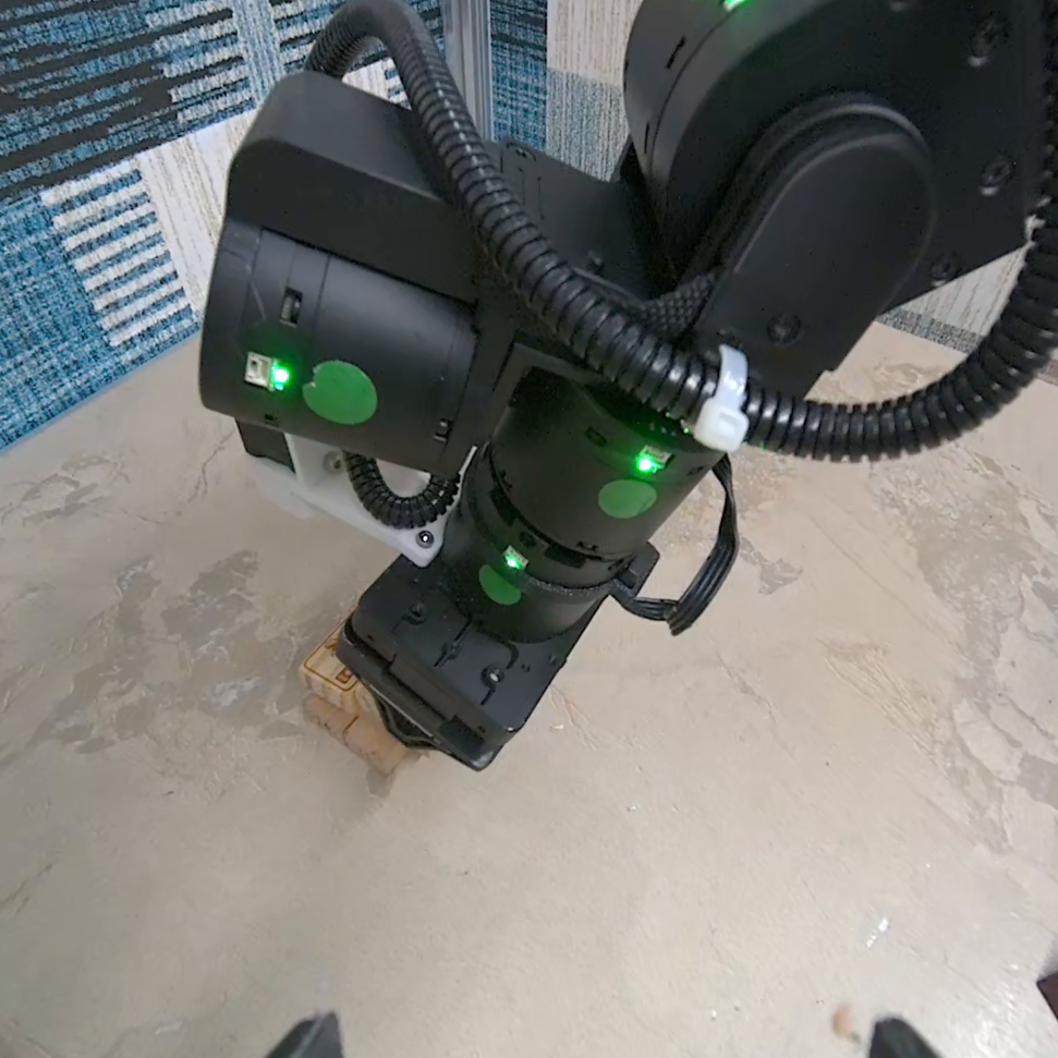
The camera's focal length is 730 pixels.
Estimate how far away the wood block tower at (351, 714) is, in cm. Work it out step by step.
True span ≈ 6.3 cm
Endpoints: (313, 651), (387, 773)
Span in the image = sqrt((387 - 313)^2 + (773 - 651)^2) = 143 px
Distance from the camera = focal length * true span / span in the image = 730 * 6.3 / 143 = 32.2 cm
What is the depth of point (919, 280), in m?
0.143
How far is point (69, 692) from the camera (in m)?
0.361
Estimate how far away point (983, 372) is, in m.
0.126
